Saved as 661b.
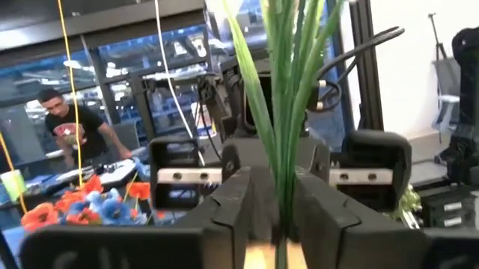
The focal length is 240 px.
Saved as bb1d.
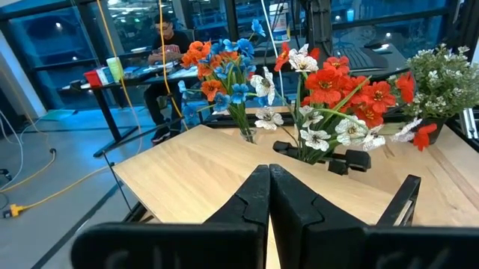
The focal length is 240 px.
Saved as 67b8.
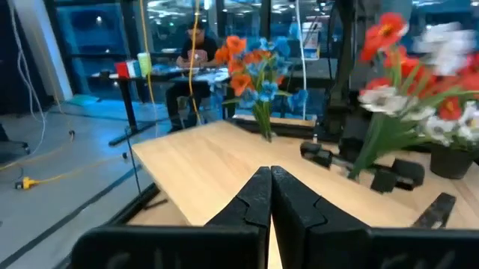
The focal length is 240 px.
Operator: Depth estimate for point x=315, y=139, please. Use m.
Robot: It's 0.77 m away.
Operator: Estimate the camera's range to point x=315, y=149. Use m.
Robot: 0.43 m.
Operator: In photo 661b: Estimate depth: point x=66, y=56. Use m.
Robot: Depth: 3.02 m.
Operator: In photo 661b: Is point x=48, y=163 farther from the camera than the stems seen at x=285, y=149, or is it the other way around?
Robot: My answer is point x=48, y=163.
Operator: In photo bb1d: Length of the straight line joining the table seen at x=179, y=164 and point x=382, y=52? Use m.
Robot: Straight line: 1.19 m.
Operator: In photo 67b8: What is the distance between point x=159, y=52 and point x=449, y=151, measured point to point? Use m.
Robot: Straight line: 3.81 m.
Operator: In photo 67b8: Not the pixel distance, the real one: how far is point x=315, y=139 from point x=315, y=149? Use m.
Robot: 0.35 m
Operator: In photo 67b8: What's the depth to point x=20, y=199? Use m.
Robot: Depth: 1.83 m.
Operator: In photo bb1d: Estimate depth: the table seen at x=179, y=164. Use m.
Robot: I'd estimate 0.40 m.
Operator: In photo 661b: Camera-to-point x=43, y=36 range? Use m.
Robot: Somewhere near 2.86 m.
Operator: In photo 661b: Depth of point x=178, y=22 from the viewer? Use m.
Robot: Roughly 2.98 m from the viewpoint.
